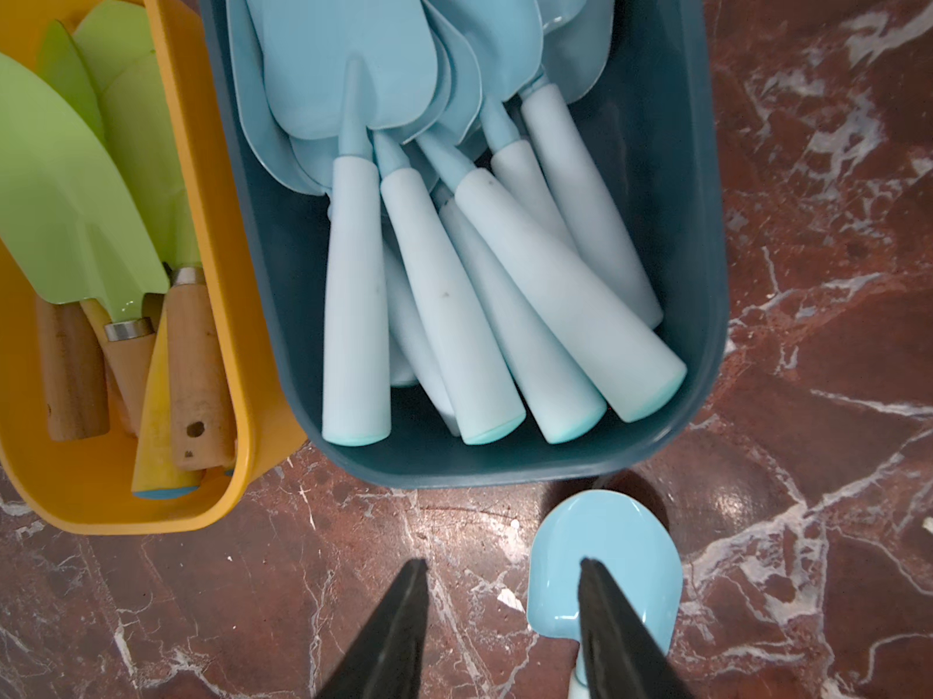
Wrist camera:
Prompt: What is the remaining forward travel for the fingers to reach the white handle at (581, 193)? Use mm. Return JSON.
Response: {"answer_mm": 105}

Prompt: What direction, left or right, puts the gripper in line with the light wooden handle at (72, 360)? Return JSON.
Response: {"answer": "left"}

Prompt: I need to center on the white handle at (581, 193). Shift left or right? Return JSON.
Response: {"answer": "right"}

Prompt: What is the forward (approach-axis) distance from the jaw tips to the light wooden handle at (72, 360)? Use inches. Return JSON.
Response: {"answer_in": 4.5}

